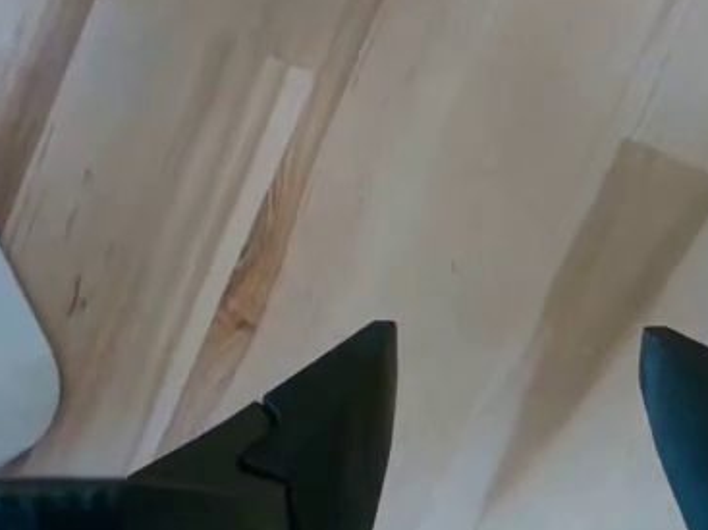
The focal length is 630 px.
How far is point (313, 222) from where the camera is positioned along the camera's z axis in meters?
0.20

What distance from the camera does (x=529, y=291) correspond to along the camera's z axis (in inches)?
7.09

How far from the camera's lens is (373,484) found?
0.09m

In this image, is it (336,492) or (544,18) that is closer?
(336,492)

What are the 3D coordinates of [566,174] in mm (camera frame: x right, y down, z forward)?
(62, -27, 176)

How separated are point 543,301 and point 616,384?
3.2 cm

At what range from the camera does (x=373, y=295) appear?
0.20m

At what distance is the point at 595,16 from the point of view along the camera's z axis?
0.564 feet

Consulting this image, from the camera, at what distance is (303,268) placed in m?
0.20

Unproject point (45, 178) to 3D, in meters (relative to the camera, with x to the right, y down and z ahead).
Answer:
(-0.106, -0.031, 0.237)

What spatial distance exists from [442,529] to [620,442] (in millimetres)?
60

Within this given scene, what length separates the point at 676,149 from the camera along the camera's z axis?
0.541 feet

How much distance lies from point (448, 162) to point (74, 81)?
136 mm

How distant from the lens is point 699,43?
6.38 inches

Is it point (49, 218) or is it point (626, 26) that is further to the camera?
point (49, 218)

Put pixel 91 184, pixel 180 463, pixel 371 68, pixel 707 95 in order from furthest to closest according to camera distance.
1. pixel 91 184
2. pixel 371 68
3. pixel 707 95
4. pixel 180 463

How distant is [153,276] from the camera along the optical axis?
0.22m

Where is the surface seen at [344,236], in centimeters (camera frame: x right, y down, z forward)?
(-0.2, -0.9, 20.0)

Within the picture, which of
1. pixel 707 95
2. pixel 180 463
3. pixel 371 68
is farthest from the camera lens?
pixel 371 68

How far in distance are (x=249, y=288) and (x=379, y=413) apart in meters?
0.13

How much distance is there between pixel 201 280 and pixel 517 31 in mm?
129

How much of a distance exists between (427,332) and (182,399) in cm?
8.7

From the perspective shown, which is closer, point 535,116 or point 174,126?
point 535,116
